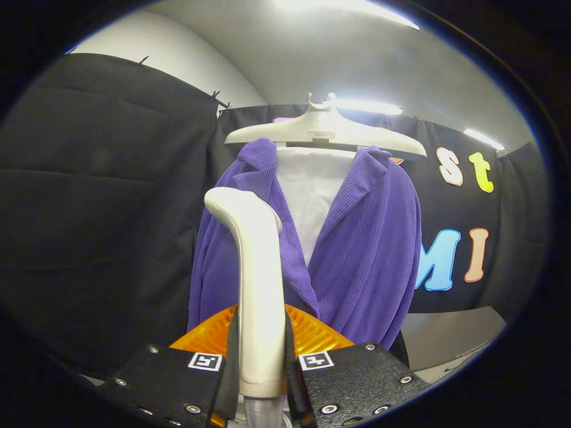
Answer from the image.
- Is the distance from the camera to the spot at (348, 352) greater than the distance to the spot at (165, 201)?
- nope
- Tell me how far into the scene the spot at (216, 282) sits, measured from the camera.
- 27.7 centimeters
- Now determine: the spot at (404, 226) or the spot at (160, 255), which is farther from the camera?
- the spot at (160, 255)
- In this picture, how far from the camera is the spot at (365, 264)?
- 23.0 centimeters
- how far the spot at (109, 285) from the spot at (216, 282)
- 63.7 centimeters
